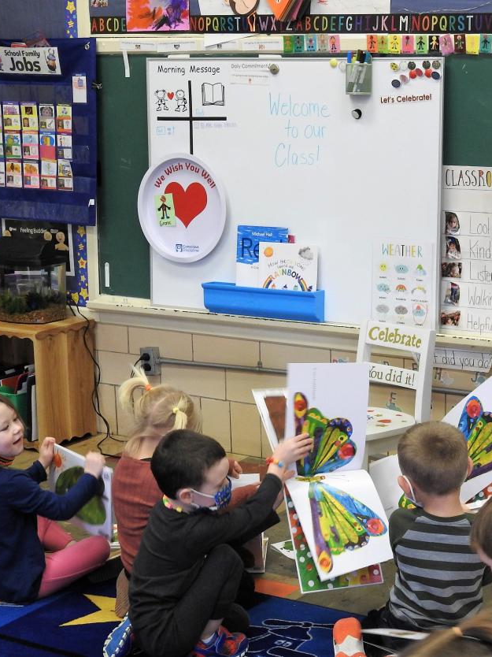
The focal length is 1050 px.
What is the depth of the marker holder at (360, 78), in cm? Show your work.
Opposite edges: (357, 61), (357, 96)
True size ~ 12.9 cm
Apparent size = 96 - 61 = 35 px
Distance from the camera = focal length * true size / apparent size = 1050 * 12.9 / 35 = 387.0 cm
